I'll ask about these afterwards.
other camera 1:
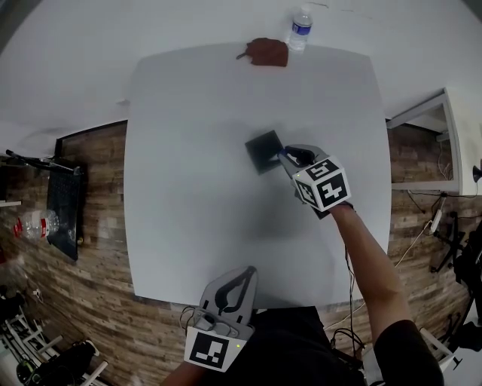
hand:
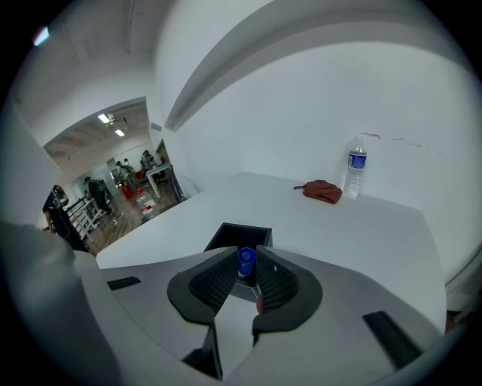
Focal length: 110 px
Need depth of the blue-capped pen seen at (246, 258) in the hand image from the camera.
About 106 millimetres
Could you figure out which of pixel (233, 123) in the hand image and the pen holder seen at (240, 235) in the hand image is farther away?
Pixel (233, 123) in the hand image
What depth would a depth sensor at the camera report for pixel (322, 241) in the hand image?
About 233 millimetres
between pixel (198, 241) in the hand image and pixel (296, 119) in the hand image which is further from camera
Pixel (296, 119) in the hand image
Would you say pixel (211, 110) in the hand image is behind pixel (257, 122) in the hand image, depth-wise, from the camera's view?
Yes
